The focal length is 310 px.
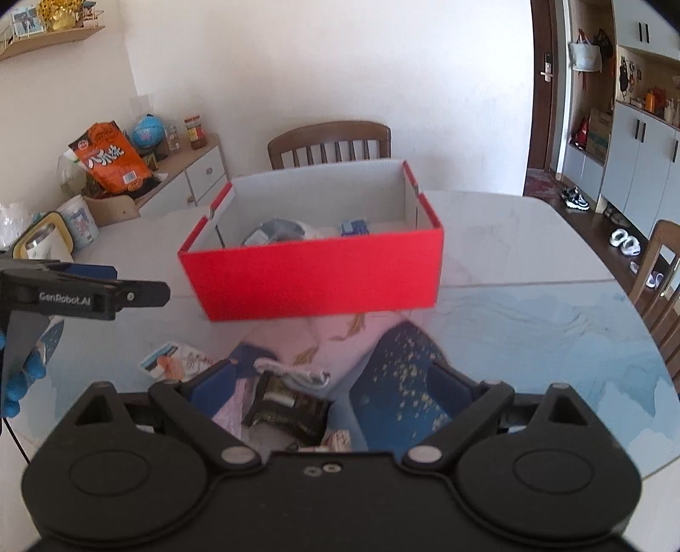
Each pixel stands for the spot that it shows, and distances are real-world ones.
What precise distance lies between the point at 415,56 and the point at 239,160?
82.4cm

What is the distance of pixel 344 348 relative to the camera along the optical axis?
0.332 meters

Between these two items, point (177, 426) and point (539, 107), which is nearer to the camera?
point (177, 426)

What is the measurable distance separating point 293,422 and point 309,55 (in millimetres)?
1174

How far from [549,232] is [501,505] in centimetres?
55.6

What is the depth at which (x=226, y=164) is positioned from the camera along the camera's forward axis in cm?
123.3

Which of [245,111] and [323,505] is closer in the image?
[323,505]

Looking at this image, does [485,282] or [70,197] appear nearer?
[485,282]

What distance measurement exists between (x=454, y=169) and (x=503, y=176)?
0.230 m

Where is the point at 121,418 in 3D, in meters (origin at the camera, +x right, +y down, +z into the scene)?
(-0.052, 0.032, 0.061)

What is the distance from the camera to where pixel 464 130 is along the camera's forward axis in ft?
3.438

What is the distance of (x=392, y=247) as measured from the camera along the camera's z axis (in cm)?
29.9

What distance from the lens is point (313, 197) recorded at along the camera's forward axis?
1.588 ft

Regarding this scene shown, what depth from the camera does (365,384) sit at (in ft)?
0.968

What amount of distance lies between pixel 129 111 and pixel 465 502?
4.975 feet

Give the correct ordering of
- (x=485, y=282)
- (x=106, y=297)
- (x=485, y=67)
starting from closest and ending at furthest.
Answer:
(x=106, y=297), (x=485, y=282), (x=485, y=67)

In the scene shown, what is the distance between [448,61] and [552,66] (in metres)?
2.134

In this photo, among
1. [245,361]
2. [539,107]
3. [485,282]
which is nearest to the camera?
[245,361]

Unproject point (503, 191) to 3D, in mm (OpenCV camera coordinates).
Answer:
(747, -430, 1188)

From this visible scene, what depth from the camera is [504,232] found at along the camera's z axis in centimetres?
46.0

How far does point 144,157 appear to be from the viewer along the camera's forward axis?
921 millimetres

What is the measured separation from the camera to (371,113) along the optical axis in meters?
1.054

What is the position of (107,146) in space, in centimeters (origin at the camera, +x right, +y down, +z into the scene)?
(-57.5, -36.9, 59.7)
